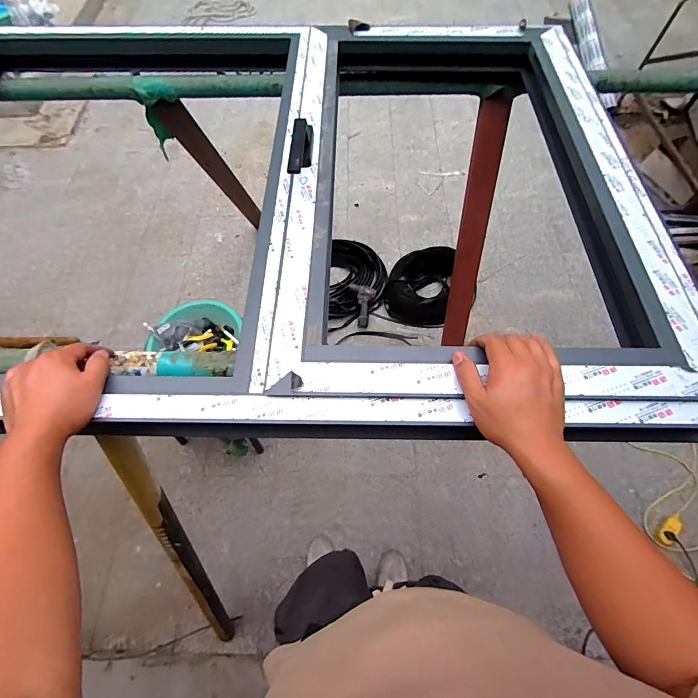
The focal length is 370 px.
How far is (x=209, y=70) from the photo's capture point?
3.180 feet

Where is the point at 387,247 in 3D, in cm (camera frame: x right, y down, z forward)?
(21.8, -57.1, 207.9)

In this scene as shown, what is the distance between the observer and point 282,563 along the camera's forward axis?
1.42 meters

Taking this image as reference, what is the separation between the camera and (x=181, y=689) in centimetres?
122.6

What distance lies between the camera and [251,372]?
1.590 feet

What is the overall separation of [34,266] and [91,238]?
1.017ft

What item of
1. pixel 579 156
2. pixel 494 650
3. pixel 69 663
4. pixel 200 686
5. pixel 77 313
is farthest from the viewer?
pixel 77 313

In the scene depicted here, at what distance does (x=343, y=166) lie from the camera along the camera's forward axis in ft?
7.65

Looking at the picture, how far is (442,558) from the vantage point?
140.8 cm

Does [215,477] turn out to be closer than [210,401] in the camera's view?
No

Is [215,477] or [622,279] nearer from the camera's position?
[622,279]

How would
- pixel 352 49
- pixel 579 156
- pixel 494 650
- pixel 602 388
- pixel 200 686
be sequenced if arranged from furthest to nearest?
pixel 200 686
pixel 352 49
pixel 579 156
pixel 602 388
pixel 494 650

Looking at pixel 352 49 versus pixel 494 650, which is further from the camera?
pixel 352 49

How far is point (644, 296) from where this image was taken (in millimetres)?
525

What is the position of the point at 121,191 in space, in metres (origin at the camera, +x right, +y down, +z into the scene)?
(-1.387, -0.962, 2.261)

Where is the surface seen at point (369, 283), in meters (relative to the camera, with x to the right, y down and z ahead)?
(0.111, -0.349, 1.973)

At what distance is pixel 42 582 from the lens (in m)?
0.30

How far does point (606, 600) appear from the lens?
14.27 inches

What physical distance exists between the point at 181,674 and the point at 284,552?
0.48 metres

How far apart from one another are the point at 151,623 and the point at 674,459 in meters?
2.18

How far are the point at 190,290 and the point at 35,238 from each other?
1.00m

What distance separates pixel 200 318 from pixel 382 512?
1.01 metres

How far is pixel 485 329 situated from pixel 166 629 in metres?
1.80
